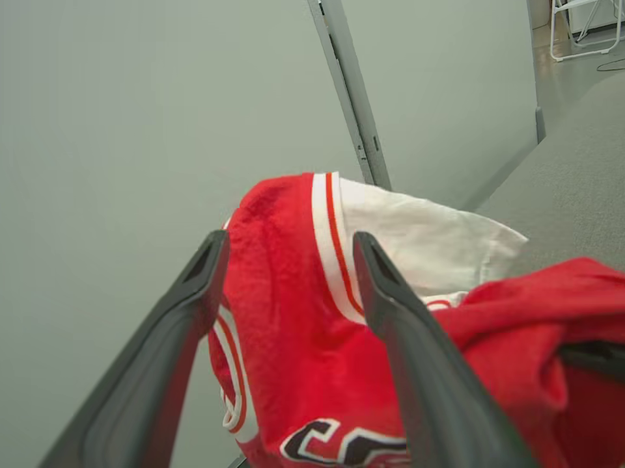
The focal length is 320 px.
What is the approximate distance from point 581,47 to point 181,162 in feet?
12.340

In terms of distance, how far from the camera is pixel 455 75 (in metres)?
0.912

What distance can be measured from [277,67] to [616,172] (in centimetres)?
60.5

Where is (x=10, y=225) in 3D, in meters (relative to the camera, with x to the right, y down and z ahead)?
(-0.375, -0.010, 0.347)

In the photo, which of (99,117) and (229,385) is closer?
(229,385)

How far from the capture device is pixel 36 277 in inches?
14.76

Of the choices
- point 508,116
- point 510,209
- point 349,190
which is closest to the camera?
point 349,190

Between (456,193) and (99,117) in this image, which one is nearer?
(99,117)

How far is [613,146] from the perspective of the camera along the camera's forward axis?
614mm

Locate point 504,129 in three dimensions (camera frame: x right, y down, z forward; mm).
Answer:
(675, -370, 1148)

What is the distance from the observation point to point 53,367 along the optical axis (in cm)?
40.4

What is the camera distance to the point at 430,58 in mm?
832

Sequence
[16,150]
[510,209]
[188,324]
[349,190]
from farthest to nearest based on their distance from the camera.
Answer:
[510,209]
[16,150]
[349,190]
[188,324]

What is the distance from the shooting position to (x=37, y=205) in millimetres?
362

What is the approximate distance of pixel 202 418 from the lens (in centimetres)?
56.6

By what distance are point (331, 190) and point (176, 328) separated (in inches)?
4.80

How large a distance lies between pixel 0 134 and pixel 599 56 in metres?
3.512

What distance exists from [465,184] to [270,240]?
3.328 ft

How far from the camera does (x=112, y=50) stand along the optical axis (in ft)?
1.257

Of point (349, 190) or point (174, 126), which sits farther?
point (174, 126)

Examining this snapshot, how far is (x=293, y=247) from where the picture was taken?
162 millimetres

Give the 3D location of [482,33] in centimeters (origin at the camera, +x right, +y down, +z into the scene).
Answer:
(52.5, -61.9, 97.6)

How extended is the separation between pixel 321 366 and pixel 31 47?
0.479 m
